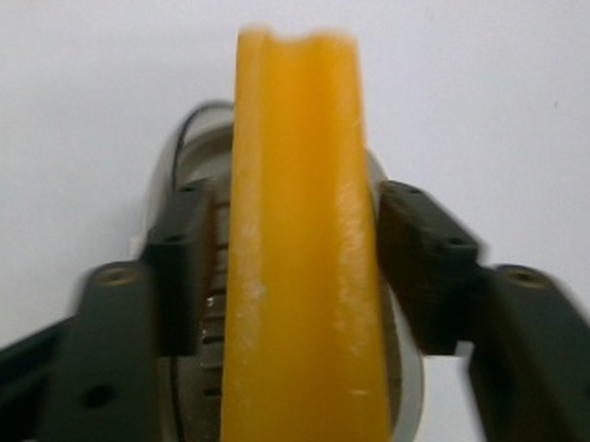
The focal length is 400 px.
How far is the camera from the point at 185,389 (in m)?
0.12

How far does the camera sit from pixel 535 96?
0.874 ft

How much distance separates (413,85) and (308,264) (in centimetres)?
18.4

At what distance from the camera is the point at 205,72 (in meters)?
0.20

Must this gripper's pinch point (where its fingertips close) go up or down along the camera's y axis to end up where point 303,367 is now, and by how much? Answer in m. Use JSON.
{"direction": "down", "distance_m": 0.035}

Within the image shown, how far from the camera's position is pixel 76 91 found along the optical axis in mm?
172

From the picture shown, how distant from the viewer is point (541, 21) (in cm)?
29.6

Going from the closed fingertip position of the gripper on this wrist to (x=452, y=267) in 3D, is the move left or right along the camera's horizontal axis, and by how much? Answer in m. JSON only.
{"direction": "right", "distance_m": 0.032}

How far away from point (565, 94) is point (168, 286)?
30.1cm

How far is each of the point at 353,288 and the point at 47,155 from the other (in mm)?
142

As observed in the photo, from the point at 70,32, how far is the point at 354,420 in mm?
200

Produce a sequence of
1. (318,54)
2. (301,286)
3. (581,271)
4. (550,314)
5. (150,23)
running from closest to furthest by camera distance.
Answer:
(550,314) → (301,286) → (318,54) → (150,23) → (581,271)

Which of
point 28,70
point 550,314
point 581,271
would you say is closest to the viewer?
point 550,314

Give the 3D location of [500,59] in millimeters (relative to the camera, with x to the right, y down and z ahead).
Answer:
(134, -105, 268)

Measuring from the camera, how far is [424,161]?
22.4 cm

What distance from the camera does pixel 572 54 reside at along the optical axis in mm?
294

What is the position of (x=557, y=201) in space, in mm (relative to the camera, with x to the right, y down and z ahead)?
(153, -11, 242)

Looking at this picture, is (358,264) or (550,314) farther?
(358,264)

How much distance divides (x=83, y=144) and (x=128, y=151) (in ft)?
0.06

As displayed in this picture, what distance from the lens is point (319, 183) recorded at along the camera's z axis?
98mm

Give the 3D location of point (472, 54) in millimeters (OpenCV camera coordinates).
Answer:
(113, -106, 261)

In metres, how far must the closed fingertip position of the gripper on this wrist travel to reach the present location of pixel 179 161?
0.06

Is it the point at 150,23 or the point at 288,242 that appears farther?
the point at 150,23

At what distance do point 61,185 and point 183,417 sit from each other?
4.18 inches

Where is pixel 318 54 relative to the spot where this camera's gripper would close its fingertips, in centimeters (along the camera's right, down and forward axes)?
(0.8, -4.3, 0.8)

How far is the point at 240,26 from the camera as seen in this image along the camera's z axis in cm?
21.0

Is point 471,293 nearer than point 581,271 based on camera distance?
Yes
